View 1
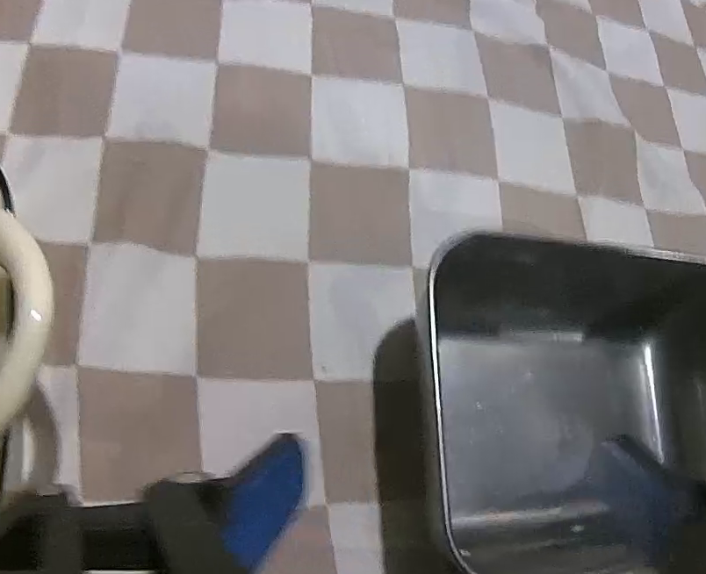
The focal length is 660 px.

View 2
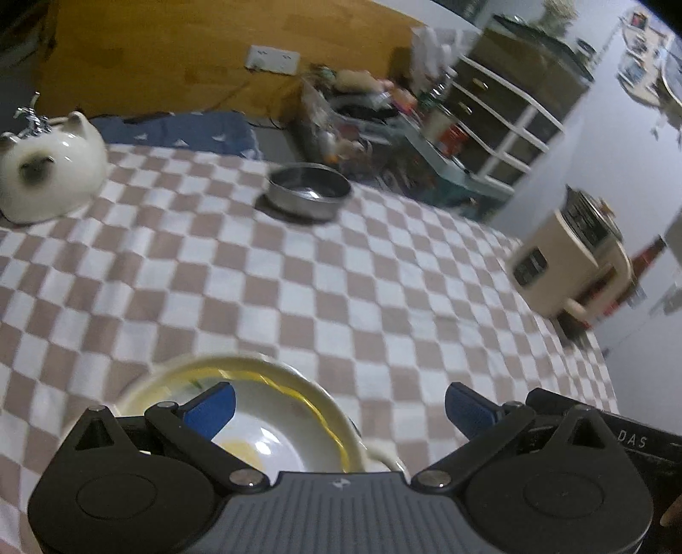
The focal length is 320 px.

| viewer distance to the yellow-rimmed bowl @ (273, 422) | 8.7 inches. |
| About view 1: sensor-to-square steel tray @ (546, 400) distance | 8.7 inches. |
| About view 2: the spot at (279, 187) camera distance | 14.2 inches. |
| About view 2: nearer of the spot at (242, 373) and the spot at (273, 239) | The spot at (242, 373). |
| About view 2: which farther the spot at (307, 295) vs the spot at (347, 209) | The spot at (347, 209). |
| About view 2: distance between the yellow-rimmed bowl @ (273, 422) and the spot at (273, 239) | 8.9 inches. |
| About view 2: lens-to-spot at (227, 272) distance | 12.6 inches. |
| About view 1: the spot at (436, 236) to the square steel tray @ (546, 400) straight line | 2.8 inches. |
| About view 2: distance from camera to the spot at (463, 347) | 15.1 inches. |
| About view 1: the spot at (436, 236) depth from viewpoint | 9.5 inches. |
